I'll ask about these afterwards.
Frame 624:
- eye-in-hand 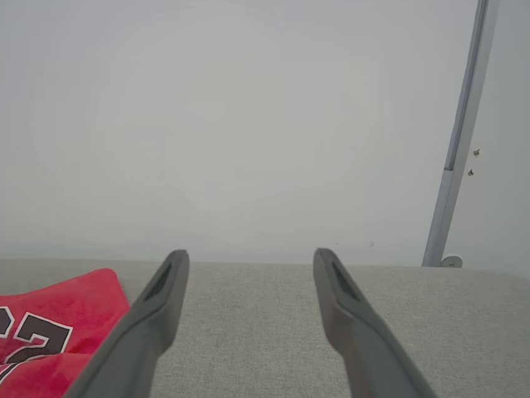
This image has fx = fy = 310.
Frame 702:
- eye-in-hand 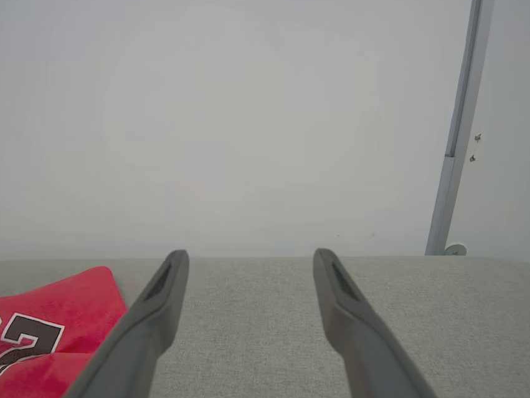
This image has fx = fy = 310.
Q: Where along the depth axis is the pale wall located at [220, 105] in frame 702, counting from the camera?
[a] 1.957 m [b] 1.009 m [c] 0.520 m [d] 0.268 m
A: c
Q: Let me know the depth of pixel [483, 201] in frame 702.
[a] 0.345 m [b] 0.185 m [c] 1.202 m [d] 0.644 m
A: d
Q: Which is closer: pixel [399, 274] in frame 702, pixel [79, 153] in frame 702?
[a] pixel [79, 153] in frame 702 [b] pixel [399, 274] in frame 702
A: b
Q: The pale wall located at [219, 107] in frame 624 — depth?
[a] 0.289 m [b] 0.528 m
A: b
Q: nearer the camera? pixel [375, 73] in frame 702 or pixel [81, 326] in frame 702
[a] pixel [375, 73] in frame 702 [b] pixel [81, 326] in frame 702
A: b
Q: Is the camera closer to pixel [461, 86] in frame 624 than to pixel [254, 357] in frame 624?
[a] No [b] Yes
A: a
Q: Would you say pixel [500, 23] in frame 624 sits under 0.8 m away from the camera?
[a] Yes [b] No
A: a
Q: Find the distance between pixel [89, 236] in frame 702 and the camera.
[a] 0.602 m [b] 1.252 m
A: a
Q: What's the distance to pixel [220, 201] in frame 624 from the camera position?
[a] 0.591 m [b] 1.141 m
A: a
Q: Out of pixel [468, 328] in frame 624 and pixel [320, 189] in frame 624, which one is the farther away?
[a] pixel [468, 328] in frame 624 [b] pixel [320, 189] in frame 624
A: b
